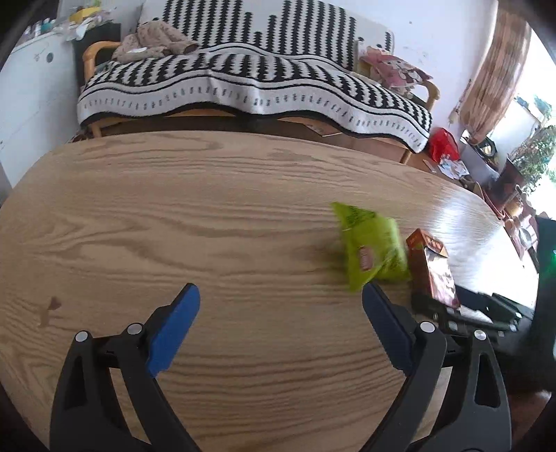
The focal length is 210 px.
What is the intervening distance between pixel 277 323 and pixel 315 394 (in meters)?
0.06

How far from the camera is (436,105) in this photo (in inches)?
54.39

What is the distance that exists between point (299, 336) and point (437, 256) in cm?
16.7

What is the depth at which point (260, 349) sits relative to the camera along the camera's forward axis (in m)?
0.13

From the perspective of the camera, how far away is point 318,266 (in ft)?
0.61

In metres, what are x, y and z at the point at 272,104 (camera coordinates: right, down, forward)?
(-0.022, -0.432, 0.676)

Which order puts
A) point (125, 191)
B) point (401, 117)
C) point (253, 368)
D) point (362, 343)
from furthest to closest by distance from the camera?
point (401, 117) > point (125, 191) > point (362, 343) > point (253, 368)

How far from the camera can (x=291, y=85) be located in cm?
64.3

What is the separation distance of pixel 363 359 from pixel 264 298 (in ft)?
0.31

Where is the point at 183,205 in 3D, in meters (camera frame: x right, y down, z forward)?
(-0.096, -0.021, 0.199)

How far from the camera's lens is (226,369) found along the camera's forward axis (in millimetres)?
119

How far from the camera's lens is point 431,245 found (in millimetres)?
189

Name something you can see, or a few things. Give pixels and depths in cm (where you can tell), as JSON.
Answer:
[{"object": "black-and-white blanket", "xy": [243, 80], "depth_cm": 60.0}, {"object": "red bag", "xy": [443, 144], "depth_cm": 155.1}, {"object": "pack", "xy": [434, 267], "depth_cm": 17.1}, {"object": "white cabinet", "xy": [27, 104]}, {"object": "small dark stain", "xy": [52, 306]}, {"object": "green bag", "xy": [371, 247], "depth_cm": 15.8}]

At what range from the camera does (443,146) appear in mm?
1561

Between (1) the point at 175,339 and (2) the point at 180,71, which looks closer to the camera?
(1) the point at 175,339

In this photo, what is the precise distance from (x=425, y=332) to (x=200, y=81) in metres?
0.82

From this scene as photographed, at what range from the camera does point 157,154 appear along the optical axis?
24.2 centimetres

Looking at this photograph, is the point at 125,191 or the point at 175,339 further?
the point at 125,191
